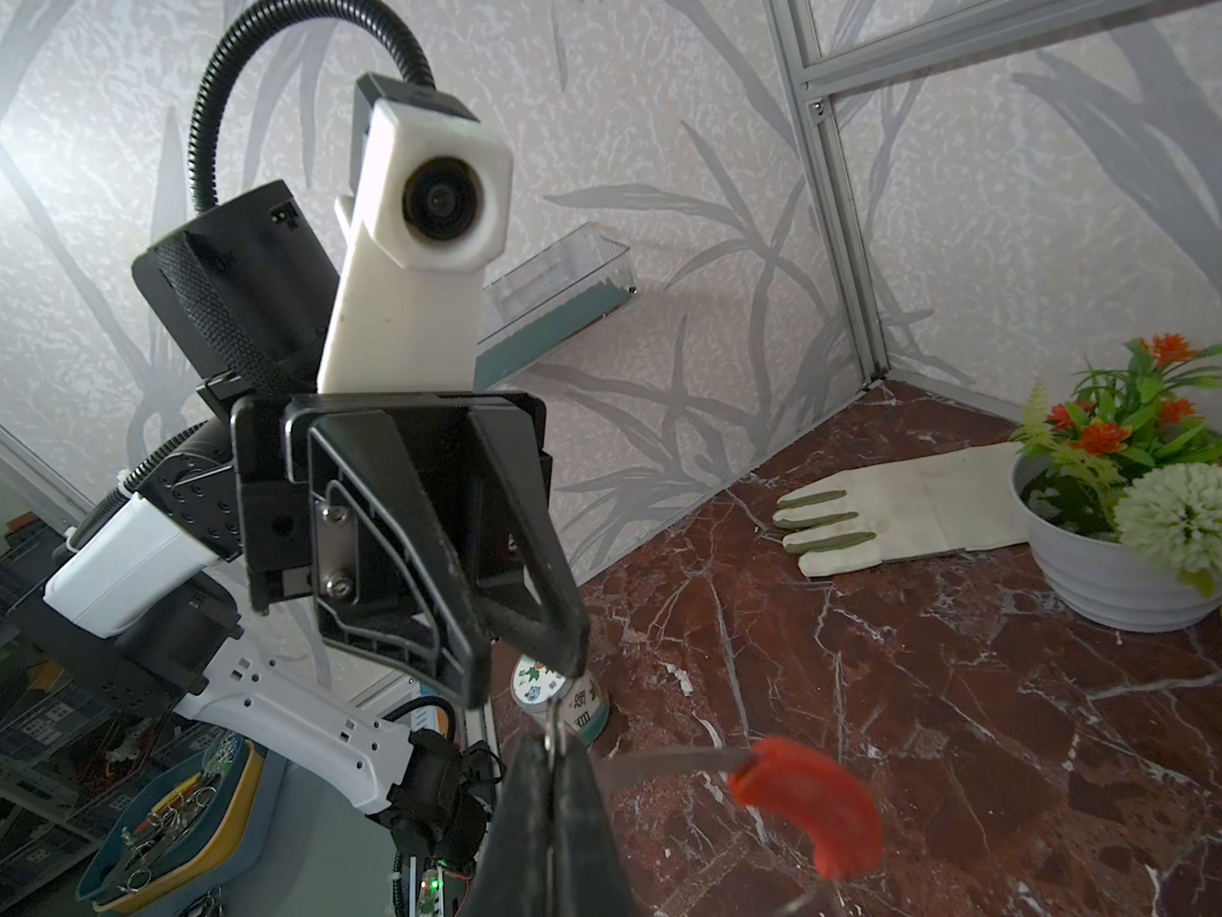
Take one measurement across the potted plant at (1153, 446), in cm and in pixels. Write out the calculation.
Physical size ≈ 20.6 cm
Edges: (1153, 338), (1153, 630)
Size in the image = 630 − 338 = 292 px
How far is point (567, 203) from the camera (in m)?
0.643
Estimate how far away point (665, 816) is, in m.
0.485
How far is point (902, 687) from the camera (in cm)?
46.1
